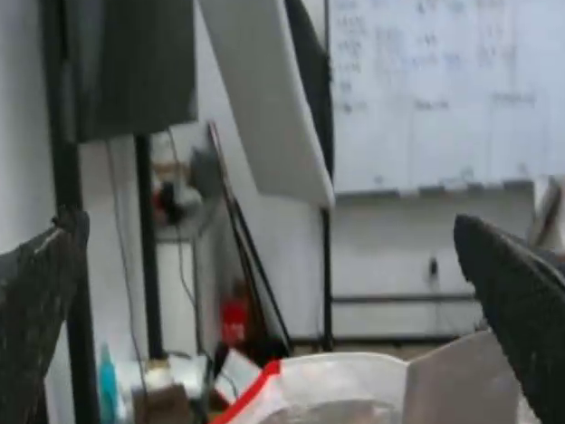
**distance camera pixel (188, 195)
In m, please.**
Pixel (188, 195) sits about 2.20 m away.

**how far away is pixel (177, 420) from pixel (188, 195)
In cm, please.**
approx 127 cm

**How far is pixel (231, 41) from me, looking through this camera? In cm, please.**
167 cm or so.

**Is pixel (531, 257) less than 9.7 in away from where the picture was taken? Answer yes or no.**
Yes.

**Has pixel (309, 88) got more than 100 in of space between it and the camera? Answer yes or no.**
No.

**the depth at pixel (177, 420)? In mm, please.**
Somewhere near 1028 mm.

